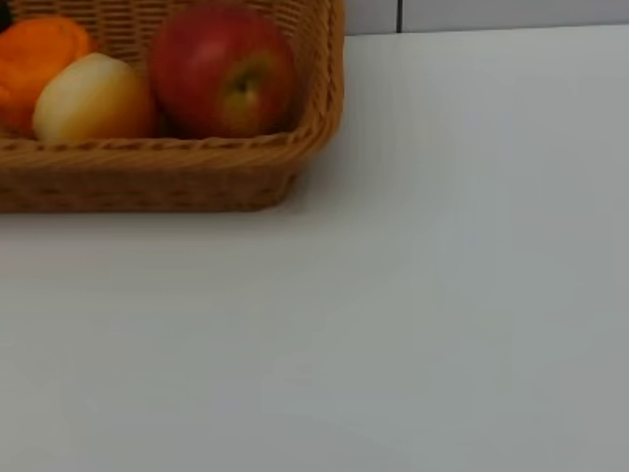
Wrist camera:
what depth is the tan basket at (76, 172) at
A: 51.5cm
B: 77.8cm
C: 117.4cm
D: 34.1cm
Answer: A
Range to the spot at (167, 464)?
A: 12.1cm
B: 23.0cm
C: 43.7cm
D: 6.4cm
Answer: C
Say which is more distant from the camera: the spot at (356, 134) or the spot at (109, 115).
A: the spot at (109, 115)
B: the spot at (356, 134)
Answer: B
So how far away from us is the spot at (522, 35) in this picture?
A: 69.3cm
B: 33.0cm
Answer: A
is the spot at (313, 211) closer than 91cm to the camera
A: Yes
B: No
Answer: A
Could you tell me how far apart the tan basket at (76, 172) and the spot at (109, 115) really are?
A: 7.6cm
B: 4.0cm
Answer: B
